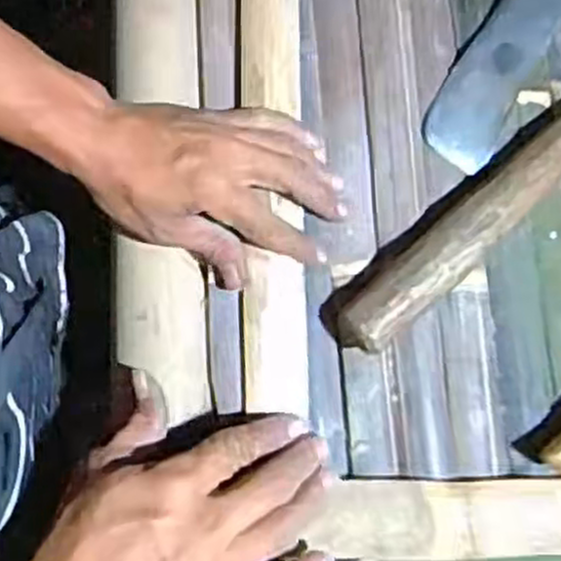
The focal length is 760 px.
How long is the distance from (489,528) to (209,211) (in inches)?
9.55

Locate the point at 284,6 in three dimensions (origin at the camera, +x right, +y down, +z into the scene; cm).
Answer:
(0.3, -18.3, 49.4)

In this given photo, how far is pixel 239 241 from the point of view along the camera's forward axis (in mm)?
470

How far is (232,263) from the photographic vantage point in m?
0.47

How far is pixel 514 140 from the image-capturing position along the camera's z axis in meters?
0.53

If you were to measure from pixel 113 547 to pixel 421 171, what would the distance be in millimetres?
297

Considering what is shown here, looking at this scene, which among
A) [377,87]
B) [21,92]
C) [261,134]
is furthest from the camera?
[377,87]

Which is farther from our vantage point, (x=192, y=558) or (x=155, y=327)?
(x=155, y=327)

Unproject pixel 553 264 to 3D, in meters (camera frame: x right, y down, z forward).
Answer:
(0.170, -0.013, 0.519)

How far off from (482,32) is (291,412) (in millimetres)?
284

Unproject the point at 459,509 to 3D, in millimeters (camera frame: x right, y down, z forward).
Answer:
(99, 128, 486)

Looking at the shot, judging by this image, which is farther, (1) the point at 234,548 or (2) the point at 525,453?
(2) the point at 525,453

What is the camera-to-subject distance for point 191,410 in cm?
47.8

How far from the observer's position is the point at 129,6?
0.50 meters

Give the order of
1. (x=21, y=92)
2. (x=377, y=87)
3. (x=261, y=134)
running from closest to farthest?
(x=21, y=92)
(x=261, y=134)
(x=377, y=87)

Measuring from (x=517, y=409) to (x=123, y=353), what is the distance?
245 millimetres

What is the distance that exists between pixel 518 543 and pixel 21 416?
11.67 inches

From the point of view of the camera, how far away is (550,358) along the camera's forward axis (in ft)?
1.70

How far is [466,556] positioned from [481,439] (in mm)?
66

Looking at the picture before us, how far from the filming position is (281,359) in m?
0.48

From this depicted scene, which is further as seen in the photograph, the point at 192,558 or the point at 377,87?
the point at 377,87

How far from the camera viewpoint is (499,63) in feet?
1.74

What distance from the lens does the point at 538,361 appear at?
51.8 cm
